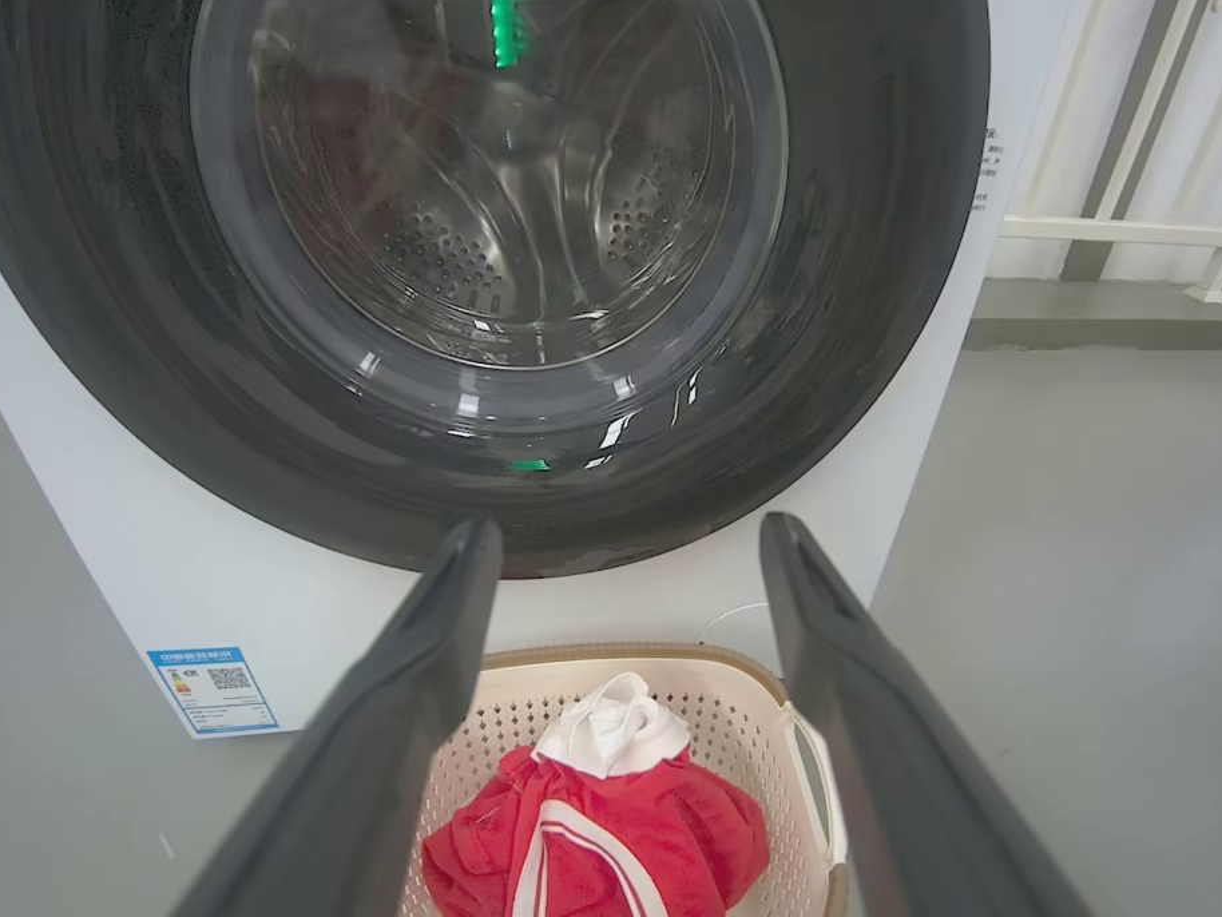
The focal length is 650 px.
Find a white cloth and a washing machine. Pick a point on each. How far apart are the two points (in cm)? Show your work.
White cloth: at (618, 731), depth ~ 39.7 cm
Washing machine: at (428, 239), depth ~ 39.2 cm
Gap in the image plane ~ 32.3 cm
Depth gap = 39.7 - 39.2 = 0.5 cm
Distance = sqrt(gap in the image plane**2 + depth gap**2) = sqrt(32.3**2 + 0.5**2) = 32.3 cm
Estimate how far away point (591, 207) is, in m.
0.39
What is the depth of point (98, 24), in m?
0.26
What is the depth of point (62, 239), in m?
0.29
